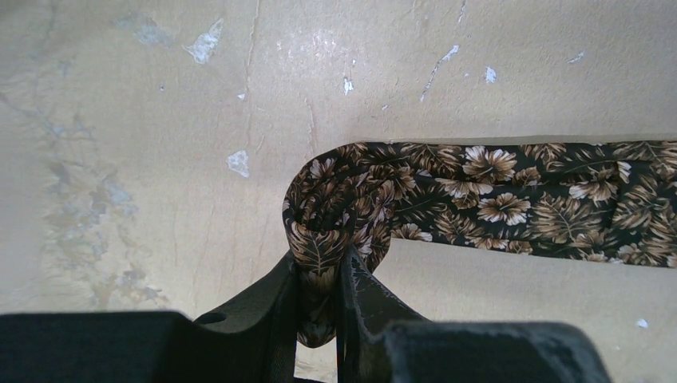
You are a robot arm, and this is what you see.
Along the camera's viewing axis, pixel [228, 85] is 19.9 centimetres out.
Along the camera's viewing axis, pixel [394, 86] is 17.7 centimetres out.
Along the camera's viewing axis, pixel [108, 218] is 26.3 centimetres out.
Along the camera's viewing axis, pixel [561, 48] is 15.4 centimetres out.
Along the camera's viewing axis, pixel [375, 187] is 18.0 centimetres out.
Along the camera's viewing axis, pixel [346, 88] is 18.4 centimetres out.
